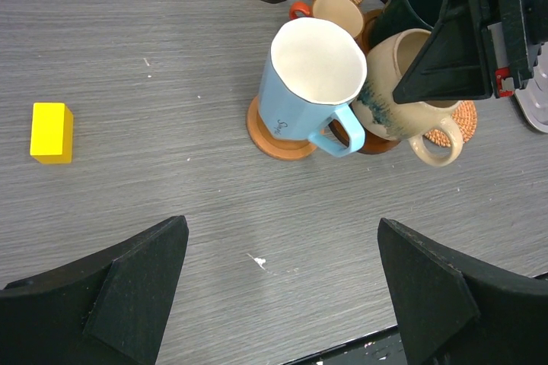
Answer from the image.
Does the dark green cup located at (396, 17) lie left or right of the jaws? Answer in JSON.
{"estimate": "right"}
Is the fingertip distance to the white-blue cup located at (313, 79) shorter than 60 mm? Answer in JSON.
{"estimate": false}
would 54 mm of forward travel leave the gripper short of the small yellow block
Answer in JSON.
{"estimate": true}
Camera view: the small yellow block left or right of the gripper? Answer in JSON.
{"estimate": "left"}
